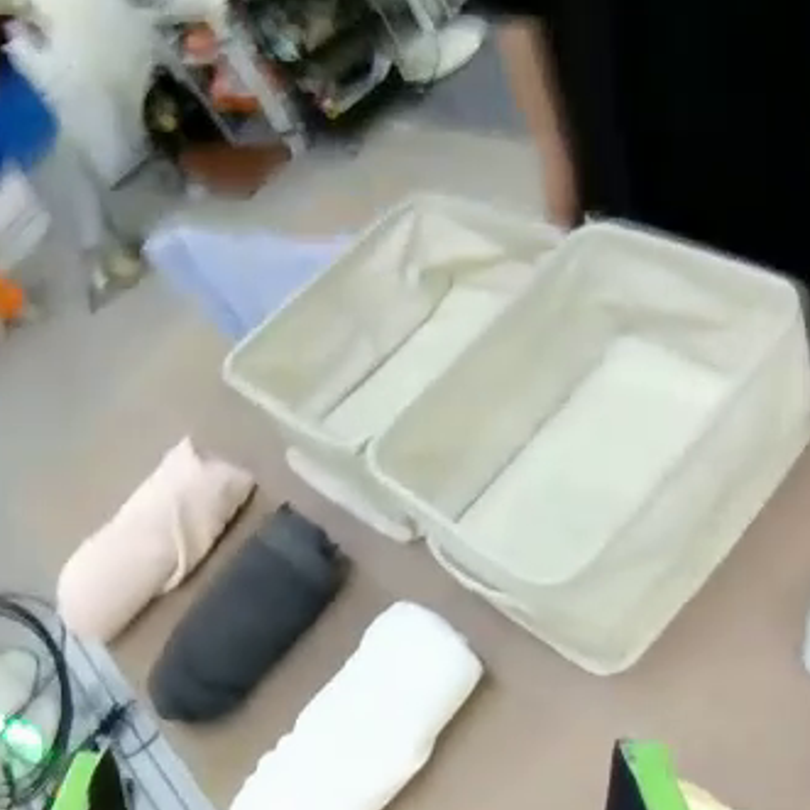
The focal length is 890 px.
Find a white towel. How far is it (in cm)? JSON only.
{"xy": [360, 740], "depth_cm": 60.8}
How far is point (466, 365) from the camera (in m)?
0.690
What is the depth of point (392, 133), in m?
3.062
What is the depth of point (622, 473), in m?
0.706
